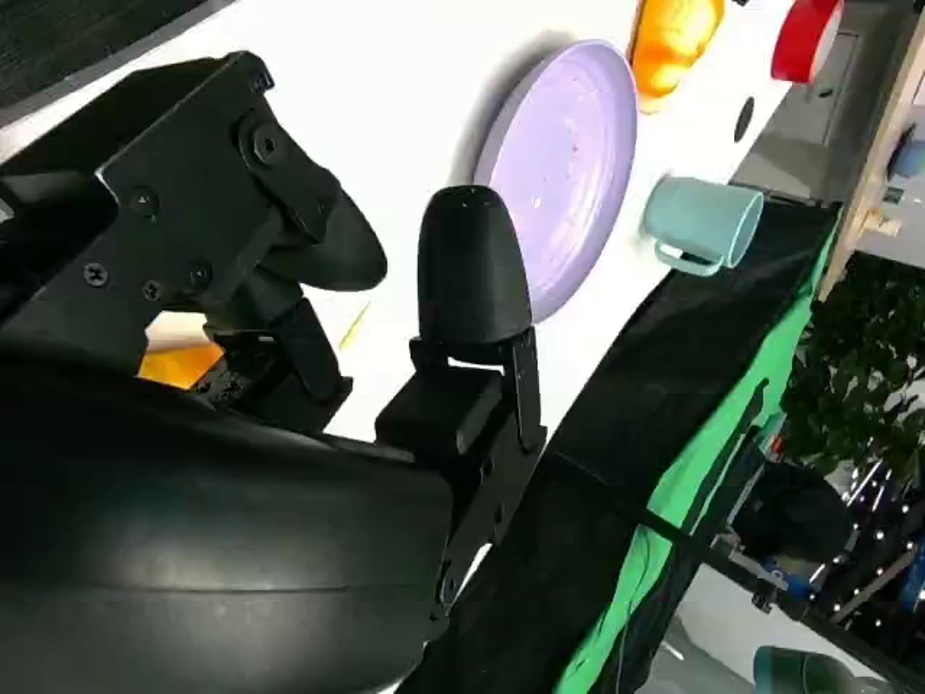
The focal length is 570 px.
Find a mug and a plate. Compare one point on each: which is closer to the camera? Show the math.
Mug: pixel (698, 217), depth: about 54.6 cm
Plate: pixel (560, 145), depth: about 39.6 cm
Compare the depths: 39.6 < 54.6
Closer to the camera: plate
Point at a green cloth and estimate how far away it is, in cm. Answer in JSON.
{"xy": [672, 498], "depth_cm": 87.1}
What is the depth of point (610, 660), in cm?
92.8
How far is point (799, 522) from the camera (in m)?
2.747
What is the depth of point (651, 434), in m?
0.898
